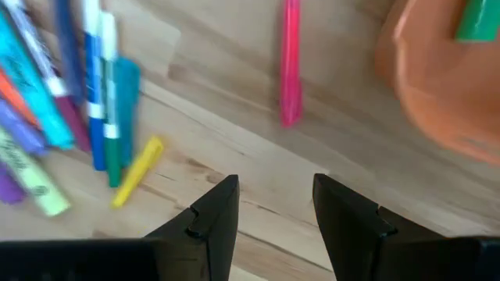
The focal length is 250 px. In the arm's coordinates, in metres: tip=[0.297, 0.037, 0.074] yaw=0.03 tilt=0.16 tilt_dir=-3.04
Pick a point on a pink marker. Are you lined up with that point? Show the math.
Pink marker: pixel (291, 101)
Spot straight below the gripper: (287, 125)
Error right in the picture ≈ 0.003 m
Error up in the picture ≈ 0.019 m
Picture right, in the arm's axes = (cos(yaw), sin(yaw)) = (cos(0.03), sin(0.03)) = (1.000, 0.030)
Picture up, in the arm's axes = (-sin(yaw), cos(yaw)) = (-0.030, 1.000)
Move = error right · picture right + error up · picture up = 0.003 · (1.000, 0.030) + 0.019 · (-0.030, 1.000) = (0.002, 0.019) m
New position = tip + move = (0.297, 0.037) + (0.002, 0.019) = (0.299, 0.056) m
Length of the move = √(0.002² + 0.019²) = 0.019 m
Lined up (within 0.02 m)? 0.019 < 0.02, so yes
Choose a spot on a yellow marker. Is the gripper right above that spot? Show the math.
Yellow marker: pixel (144, 161)
Spot straight below the gripper: (287, 125)
Error right in the picture ≈ -0.112 m
Error up in the picture ≈ -0.033 m
Picture right, in the arm's axes = (cos(yaw), sin(yaw)) = (cos(0.03), sin(0.03)) = (1.000, 0.030)
Picture up, in the arm's axes = (-sin(yaw), cos(yaw)) = (-0.030, 1.000)
Move = error right · picture right + error up · picture up = -0.112 · (1.000, 0.030) + (-0.033) · (-0.030, 1.000) = (-0.111, -0.036) m
New position = tip + move = (0.297, 0.037) + (-0.111, -0.036) = (0.186, 0.001) m
Length of the move = √((-0.111)² + (-0.036)²) = 0.117 m
Lined up (within 0.02 m)? 0.117 ≥ 0.02, so no
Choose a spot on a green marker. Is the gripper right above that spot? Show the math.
Green marker: pixel (32, 178)
Spot straight below the gripper: (287, 125)
Error right in the picture ≈ -0.212 m
Error up in the picture ≈ -0.051 m
Picture right, in the arm's axes = (cos(yaw), sin(yaw)) = (cos(0.03), sin(0.03)) = (1.000, 0.030)
Picture up, in the arm's axes = (-sin(yaw), cos(yaw)) = (-0.030, 1.000)
Move = error right · picture right + error up · picture up = -0.212 · (1.000, 0.030) + (-0.051) · (-0.030, 1.000) = (-0.210, -0.057) m
New position = tip + move = (0.297, 0.037) + (-0.210, -0.057) = (0.087, -0.020) m
Length of the move = √((-0.210)² + (-0.057)²) = 0.218 m
Lined up (within 0.02 m)? 0.218 ≥ 0.02, so no
